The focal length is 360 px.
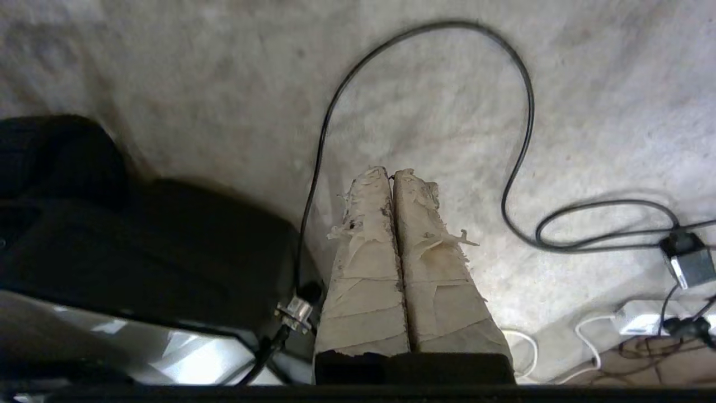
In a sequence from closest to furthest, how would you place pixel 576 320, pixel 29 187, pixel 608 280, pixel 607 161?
pixel 29 187 < pixel 607 161 < pixel 608 280 < pixel 576 320

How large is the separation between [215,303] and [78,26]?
29.6 centimetres

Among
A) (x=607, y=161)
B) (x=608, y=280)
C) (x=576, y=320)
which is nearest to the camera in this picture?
(x=607, y=161)

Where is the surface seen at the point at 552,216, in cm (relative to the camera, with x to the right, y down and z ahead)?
(27.3, 1.8, 50.6)

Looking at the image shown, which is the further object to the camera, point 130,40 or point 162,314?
point 130,40

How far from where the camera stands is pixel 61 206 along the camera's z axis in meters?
0.26

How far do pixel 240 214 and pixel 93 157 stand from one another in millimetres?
162

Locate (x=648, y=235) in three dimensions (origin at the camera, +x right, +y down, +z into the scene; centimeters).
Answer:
(44.2, 4.7, 54.3)

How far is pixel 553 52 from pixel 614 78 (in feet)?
0.26

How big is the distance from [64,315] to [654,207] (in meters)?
0.68

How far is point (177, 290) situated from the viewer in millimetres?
271

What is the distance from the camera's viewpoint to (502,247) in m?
0.55

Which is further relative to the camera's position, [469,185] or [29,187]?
[469,185]

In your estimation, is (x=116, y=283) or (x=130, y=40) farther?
(x=130, y=40)

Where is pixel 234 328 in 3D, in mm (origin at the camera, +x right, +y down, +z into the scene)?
(-98, 98, 284)

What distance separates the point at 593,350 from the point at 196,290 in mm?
844

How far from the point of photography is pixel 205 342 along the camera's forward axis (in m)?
0.27

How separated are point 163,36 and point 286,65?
0.12 metres

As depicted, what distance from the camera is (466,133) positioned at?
415 mm

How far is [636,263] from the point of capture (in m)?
0.59

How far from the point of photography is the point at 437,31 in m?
0.34

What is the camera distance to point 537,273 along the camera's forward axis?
60.4 cm

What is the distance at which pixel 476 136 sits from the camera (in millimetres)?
417
